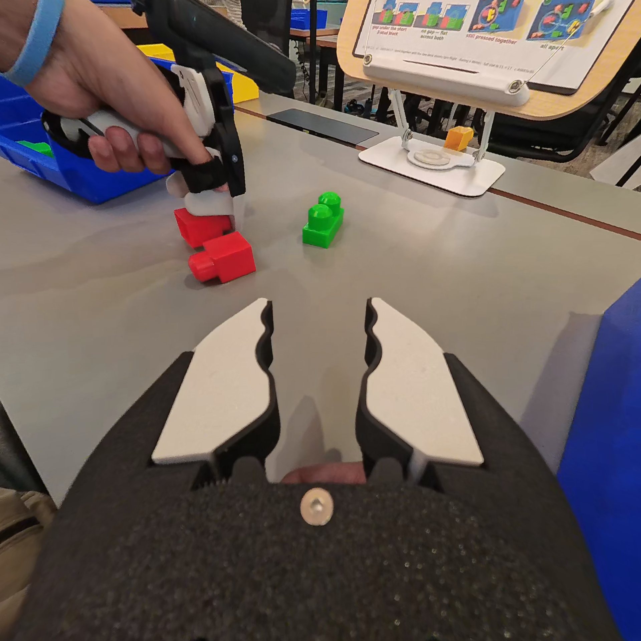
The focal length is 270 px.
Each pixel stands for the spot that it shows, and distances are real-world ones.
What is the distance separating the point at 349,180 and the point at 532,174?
32.7 centimetres

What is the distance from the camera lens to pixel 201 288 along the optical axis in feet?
0.878

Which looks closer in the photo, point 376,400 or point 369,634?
point 369,634

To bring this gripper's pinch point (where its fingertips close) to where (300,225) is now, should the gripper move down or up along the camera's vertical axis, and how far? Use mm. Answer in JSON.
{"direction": "up", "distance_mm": 113}

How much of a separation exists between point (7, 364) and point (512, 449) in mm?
320

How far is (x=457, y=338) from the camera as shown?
239 millimetres

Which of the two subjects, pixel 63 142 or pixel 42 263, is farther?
pixel 42 263

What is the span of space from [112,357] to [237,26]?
28.1 cm

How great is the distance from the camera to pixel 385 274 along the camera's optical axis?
291 mm

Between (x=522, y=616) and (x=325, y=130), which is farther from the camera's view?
(x=325, y=130)

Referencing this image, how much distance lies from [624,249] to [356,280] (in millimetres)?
349

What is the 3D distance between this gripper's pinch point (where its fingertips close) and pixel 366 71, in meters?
0.416

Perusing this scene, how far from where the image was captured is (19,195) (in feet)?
1.197

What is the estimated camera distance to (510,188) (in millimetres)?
433

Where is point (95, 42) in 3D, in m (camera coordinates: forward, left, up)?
(0.170, 0.142, 0.176)

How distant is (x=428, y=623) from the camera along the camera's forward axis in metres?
0.037

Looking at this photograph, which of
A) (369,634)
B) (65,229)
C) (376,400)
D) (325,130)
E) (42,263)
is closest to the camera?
(369,634)

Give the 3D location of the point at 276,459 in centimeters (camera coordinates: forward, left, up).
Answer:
(17.2, 2.8, -8.9)

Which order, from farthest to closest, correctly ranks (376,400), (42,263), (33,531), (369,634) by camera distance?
(42,263) → (33,531) → (376,400) → (369,634)

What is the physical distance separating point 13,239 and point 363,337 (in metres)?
0.405

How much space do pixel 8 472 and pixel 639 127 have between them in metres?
2.973

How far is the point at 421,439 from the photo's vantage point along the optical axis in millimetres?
65

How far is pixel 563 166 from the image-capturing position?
233.0 cm

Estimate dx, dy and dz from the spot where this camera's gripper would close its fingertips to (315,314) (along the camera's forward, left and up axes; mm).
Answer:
(108, 4, -4)

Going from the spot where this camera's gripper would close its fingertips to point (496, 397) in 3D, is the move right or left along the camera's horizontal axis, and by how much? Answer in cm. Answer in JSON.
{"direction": "right", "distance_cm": 13.5}

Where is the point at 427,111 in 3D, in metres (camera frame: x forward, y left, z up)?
(2.656, -1.057, 2.062)

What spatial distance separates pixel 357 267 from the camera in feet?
0.973
